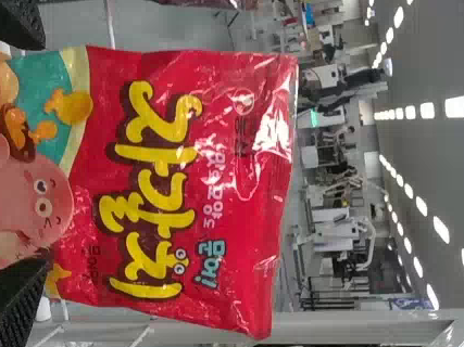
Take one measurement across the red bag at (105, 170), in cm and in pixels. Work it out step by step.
Actual size ≈ 15.3 cm
Edge pixels: (89, 303), (121, 51)
Size in the image = √((121 - 89)² + (303 - 51)²) = 254 px
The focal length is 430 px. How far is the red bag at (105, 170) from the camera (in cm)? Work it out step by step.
Depth = focal length · actual size / size in the image = 430 · 15.3 / 254 = 25.9 cm
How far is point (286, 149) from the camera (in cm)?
26.4
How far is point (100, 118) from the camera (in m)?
0.24
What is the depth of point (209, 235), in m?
0.25
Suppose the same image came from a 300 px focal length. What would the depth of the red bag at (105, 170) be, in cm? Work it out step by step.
Depth = focal length · actual size / size in the image = 300 · 15.3 / 254 = 18.1 cm
